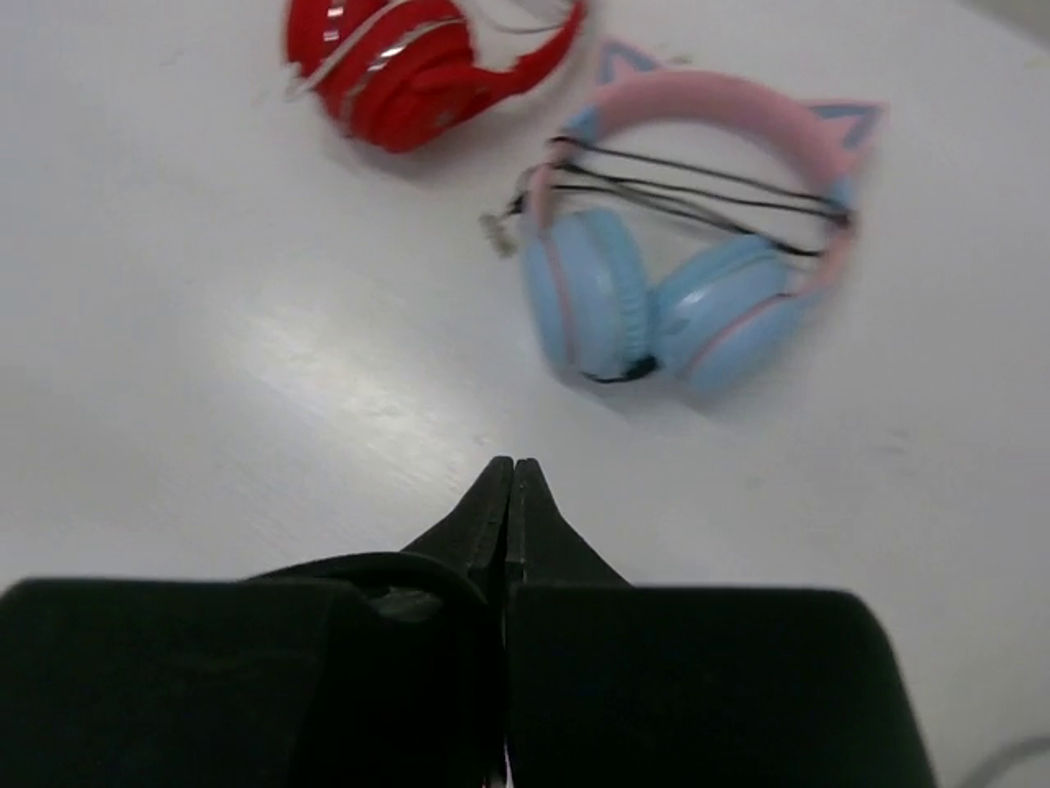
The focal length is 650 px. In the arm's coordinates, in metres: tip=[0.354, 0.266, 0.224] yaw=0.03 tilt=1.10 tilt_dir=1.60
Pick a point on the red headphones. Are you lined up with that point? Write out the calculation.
Red headphones: at (388, 64)
Where the gripper would land if lowered vertically: (530, 512)
Offset right in the picture ~ -0.072 m
Offset up in the picture ~ 0.219 m
Picture right, in the arm's axes = (cos(yaw), sin(yaw)) = (cos(0.03), sin(0.03)) = (1.000, 0.030)
Picture up, in the arm's axes = (-sin(yaw), cos(yaw)) = (-0.030, 1.000)
Move = offset right * picture right + offset up * picture up = -0.072 * (1.000, 0.030) + 0.219 * (-0.030, 1.000) = (-0.079, 0.217) m
Goal = tip + move = (0.354, 0.266) + (-0.079, 0.217) = (0.275, 0.483) m
Length of the move = sqrt((-0.079)**2 + 0.217**2) = 0.231 m
Lined up (within 0.02 m)? 0.231 >= 0.02, so no
